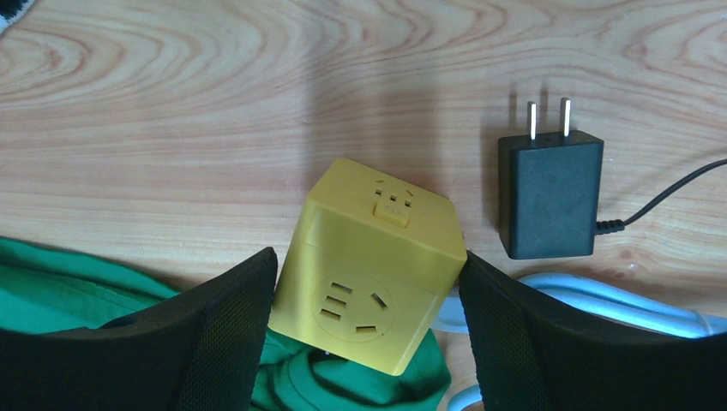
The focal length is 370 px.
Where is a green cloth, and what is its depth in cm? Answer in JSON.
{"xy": [52, 283], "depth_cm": 21.3}
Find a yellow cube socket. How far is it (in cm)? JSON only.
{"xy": [370, 266], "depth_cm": 12.4}
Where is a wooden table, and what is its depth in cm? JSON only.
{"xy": [171, 112], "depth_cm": 17.6}
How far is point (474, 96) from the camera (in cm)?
15.8
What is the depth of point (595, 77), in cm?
15.0
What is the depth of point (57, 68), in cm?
17.5
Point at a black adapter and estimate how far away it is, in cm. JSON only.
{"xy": [549, 195], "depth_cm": 14.5}
